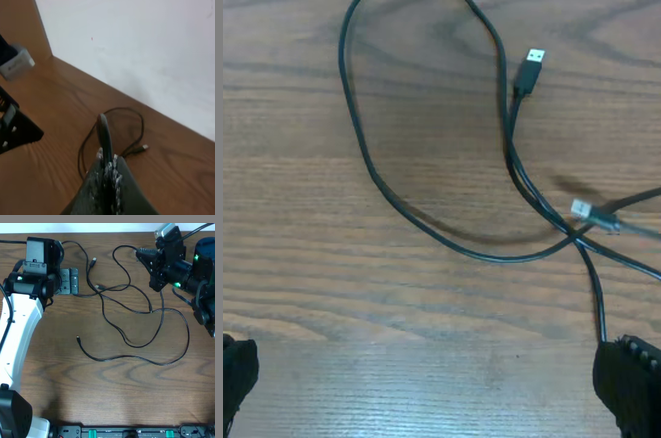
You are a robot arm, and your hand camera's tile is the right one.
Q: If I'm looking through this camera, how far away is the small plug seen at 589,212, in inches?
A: About 12.3 inches from the camera.
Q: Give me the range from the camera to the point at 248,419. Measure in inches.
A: Around 11.1 inches.
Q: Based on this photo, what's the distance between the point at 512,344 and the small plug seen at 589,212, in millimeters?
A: roughly 119 millimeters
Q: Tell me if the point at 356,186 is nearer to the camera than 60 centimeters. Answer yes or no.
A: yes
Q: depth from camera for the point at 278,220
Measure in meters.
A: Looks like 0.309 meters.
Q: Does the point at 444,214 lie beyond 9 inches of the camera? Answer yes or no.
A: yes
